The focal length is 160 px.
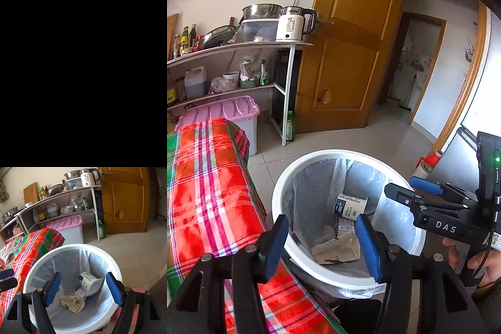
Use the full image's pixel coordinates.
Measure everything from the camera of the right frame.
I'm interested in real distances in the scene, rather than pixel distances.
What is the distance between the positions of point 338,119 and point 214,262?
4.592ft

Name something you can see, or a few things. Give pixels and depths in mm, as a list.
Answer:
- desk (195,179): 172 mm

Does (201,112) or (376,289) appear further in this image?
(201,112)

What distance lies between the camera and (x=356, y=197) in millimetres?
352

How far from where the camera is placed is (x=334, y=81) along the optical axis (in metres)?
1.09

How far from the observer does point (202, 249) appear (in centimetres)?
11.2

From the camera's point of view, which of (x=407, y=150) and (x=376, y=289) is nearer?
(x=376, y=289)

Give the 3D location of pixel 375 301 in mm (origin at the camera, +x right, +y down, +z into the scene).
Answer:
(98, 286, 241)

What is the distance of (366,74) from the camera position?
117.5 cm

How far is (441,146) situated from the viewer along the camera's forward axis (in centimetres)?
96.7

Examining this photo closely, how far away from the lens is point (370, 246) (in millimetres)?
82

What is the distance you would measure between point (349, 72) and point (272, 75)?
23.74 inches

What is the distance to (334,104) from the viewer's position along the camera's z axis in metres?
1.23

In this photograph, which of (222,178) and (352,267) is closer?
(222,178)

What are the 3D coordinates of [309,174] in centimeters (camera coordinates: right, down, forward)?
(-4.4, 1.3, 28.2)

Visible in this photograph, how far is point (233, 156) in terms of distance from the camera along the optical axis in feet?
0.77

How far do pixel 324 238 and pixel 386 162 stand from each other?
108.3 cm

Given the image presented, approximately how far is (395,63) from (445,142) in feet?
7.01
